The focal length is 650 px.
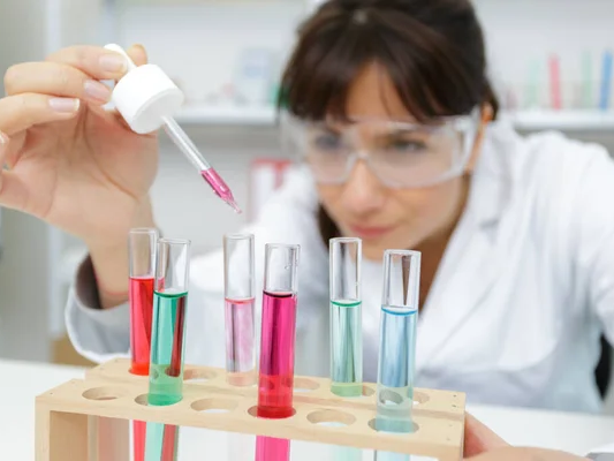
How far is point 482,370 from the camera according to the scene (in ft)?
2.86

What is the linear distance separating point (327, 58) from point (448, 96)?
16cm

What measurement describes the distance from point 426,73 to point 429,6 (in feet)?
0.37

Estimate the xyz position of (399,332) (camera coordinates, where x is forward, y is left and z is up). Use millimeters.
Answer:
(366, -52, -58)

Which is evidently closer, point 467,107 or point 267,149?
point 467,107

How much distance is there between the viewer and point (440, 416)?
1.29 feet

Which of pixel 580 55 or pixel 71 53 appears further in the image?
pixel 580 55

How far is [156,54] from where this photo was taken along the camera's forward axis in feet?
6.06

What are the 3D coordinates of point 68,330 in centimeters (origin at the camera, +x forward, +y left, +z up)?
(64, 23, -10)

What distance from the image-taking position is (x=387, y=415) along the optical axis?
374mm

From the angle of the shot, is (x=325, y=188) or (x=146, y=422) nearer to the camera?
(x=146, y=422)

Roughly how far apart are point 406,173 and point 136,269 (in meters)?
0.47

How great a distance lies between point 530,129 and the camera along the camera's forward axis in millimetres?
1623

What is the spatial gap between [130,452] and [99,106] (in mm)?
263

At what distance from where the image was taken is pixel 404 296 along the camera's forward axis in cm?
37

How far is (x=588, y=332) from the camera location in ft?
3.11

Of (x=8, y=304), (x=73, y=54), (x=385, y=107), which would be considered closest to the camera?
(x=73, y=54)

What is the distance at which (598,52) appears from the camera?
1643 mm

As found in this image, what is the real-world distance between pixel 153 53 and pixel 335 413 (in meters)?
1.65

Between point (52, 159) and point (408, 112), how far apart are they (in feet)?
1.41

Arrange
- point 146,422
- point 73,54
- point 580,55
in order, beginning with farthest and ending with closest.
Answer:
point 580,55
point 73,54
point 146,422

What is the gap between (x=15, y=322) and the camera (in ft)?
6.42

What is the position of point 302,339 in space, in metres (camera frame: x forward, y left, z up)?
(0.76, 0.01, -0.13)
